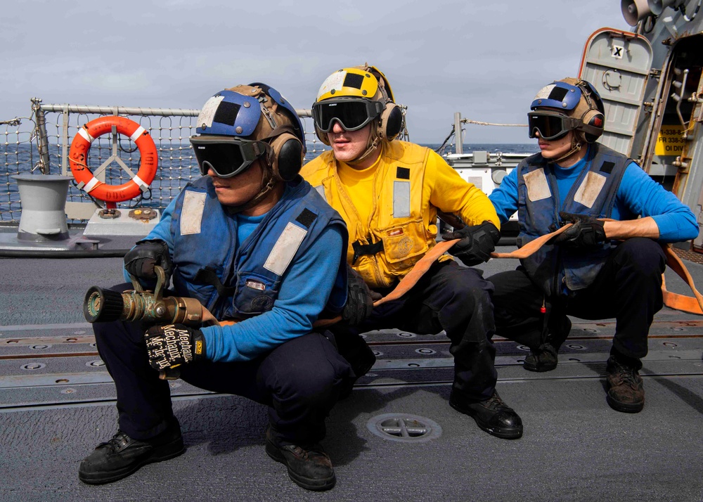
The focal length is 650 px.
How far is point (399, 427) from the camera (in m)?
2.697
